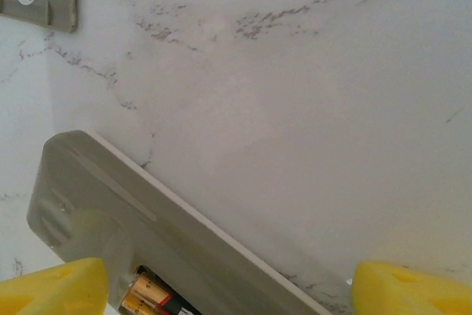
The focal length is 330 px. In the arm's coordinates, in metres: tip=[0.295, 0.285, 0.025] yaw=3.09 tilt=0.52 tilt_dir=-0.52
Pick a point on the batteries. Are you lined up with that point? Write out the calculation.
Batteries: at (170, 311)
Spot straight below the gripper: (231, 277)
Gap right in the picture: about -0.013 m
Gap up in the picture: about -0.008 m
Picture right, in the arm's axes = (cos(yaw), sin(yaw)) = (cos(3.09), sin(3.09)) = (-0.999, 0.052)
Picture up, in the arm's axes = (-sin(yaw), cos(yaw)) = (-0.052, -0.999)
Move = gap right * picture right + gap up * picture up = -0.013 * (-0.999, 0.052) + (-0.008) * (-0.052, -0.999) = (0.013, 0.007) m
Goal = tip + move = (0.295, 0.285) + (0.013, 0.007) = (0.308, 0.292) m
Distance to move = sqrt(0.013^2 + 0.007^2) = 0.015 m
Lined up (within 0.02 m)? 0.015 < 0.02, so yes
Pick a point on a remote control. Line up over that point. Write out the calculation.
Remote control: at (128, 205)
Spot straight below the gripper: (231, 277)
Gap right in the picture: about -0.034 m
Gap up in the picture: about 0.016 m
Picture right, in the arm's axes = (cos(yaw), sin(yaw)) = (cos(3.09), sin(3.09)) = (-0.999, 0.052)
Picture up, in the arm's axes = (-sin(yaw), cos(yaw)) = (-0.052, -0.999)
Move = gap right * picture right + gap up * picture up = -0.034 * (-0.999, 0.052) + 0.016 * (-0.052, -0.999) = (0.033, -0.018) m
Goal = tip + move = (0.295, 0.285) + (0.033, -0.018) = (0.328, 0.267) m
Distance to move = sqrt(0.033^2 + (-0.018)^2) = 0.038 m
Lined up before moving (within 0.02 m)? 0.038 >= 0.02, so no
